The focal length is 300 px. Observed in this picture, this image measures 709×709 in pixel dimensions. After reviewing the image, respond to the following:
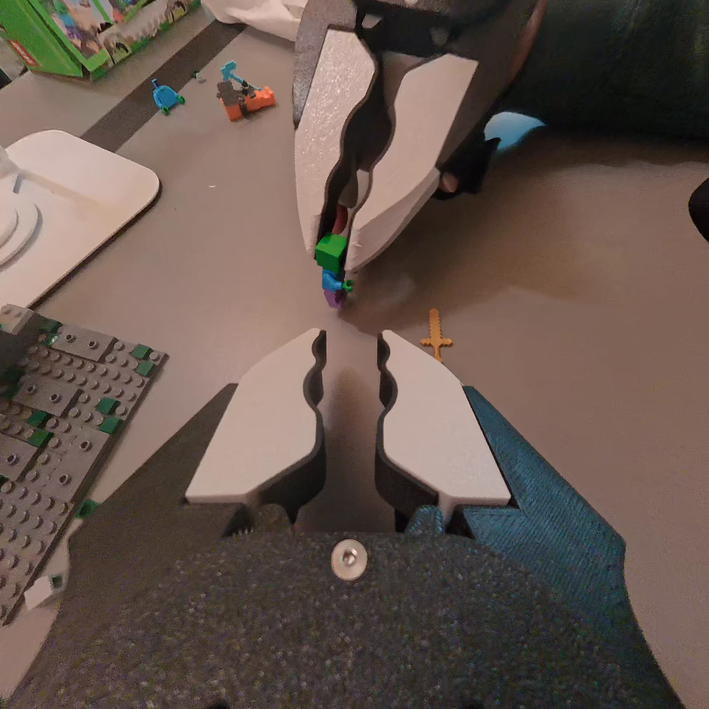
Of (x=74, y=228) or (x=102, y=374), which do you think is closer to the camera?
(x=102, y=374)

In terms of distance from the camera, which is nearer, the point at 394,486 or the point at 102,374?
the point at 394,486

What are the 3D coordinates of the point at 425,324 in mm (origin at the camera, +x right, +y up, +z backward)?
(41, 18, -172)

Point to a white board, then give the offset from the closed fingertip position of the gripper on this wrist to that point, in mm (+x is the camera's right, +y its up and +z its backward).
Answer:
[76,199], offset (-210, 109, -83)

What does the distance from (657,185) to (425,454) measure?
26.9cm

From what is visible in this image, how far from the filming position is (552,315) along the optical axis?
16.9 cm

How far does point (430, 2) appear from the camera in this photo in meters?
0.114

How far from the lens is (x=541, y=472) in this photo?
6.8 cm

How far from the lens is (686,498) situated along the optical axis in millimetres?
130

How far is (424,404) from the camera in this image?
0.285 ft

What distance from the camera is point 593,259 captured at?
0.182m

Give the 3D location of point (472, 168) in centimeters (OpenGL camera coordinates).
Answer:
(5.9, 9.3, -14.8)

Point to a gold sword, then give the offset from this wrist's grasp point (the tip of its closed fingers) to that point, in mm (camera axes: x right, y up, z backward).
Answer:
(435, 337), offset (46, 0, -22)

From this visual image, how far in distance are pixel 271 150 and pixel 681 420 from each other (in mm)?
317

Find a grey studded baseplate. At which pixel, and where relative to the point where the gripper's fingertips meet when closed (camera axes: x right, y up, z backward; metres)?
(65, 403), offset (-0.152, -0.035, -0.014)

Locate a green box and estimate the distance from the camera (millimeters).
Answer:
(57, 38), 271 millimeters

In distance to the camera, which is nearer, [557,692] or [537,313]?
[557,692]

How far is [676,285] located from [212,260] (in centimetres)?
28.4

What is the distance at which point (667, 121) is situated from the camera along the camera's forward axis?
0.692 ft

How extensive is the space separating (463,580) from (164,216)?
0.888 ft

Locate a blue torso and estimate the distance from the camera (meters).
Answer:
(165, 96), 0.268 meters

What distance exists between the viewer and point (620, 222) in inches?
7.58
